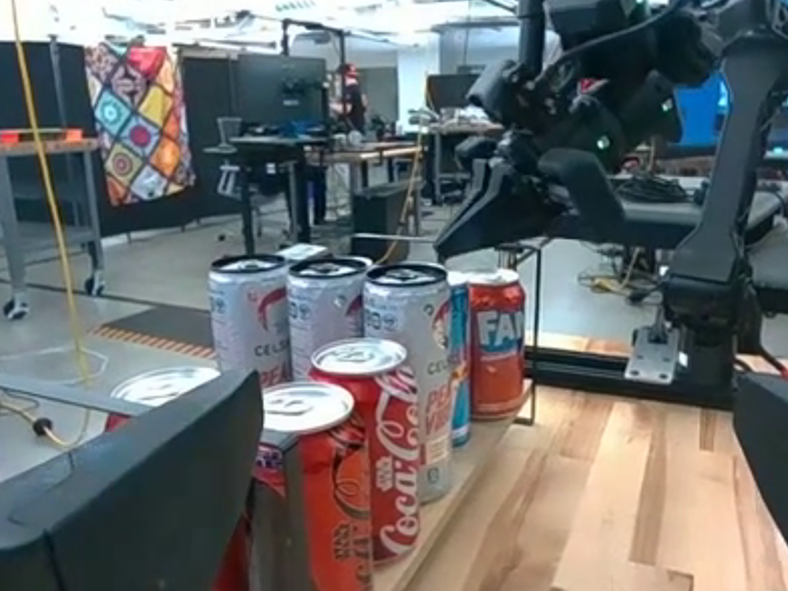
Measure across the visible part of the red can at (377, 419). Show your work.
Actual span ≈ 12.4 cm
Opposite edges: (350, 341), (418, 537)
Span in pixels = sqrt((418 - 350)^2 + (537 - 341)^2) = 207 px
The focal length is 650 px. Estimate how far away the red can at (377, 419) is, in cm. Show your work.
Distance = focal length * actual span / span in pixels = 650 * 12.4 / 207 = 38.9 cm
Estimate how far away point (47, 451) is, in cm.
226.0
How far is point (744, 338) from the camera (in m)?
0.674
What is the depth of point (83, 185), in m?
4.130
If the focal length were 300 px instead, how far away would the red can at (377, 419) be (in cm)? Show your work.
Distance = focal length * actual span / span in pixels = 300 * 12.4 / 207 = 18.0 cm
